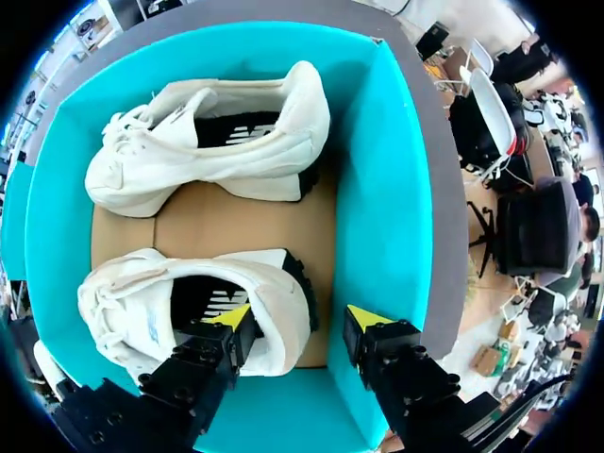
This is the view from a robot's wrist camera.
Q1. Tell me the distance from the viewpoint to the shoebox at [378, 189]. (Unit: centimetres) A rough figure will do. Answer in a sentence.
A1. Seen from the camera, the shoebox at [378, 189] lies at a depth of 12 centimetres.

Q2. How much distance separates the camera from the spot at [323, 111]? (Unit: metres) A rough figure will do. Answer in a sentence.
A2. The z-distance from the camera to the spot at [323, 111] is 0.11 metres.

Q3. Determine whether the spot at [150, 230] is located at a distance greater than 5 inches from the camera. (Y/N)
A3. Y

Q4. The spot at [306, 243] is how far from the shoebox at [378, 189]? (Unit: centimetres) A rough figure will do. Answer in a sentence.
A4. The vector from the shoebox at [378, 189] to the spot at [306, 243] has a length of 10 centimetres.

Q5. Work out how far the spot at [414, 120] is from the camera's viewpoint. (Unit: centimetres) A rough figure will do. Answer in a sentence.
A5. The spot at [414, 120] appears at a camera distance of 8 centimetres.

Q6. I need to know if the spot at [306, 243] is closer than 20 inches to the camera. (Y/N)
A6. Y

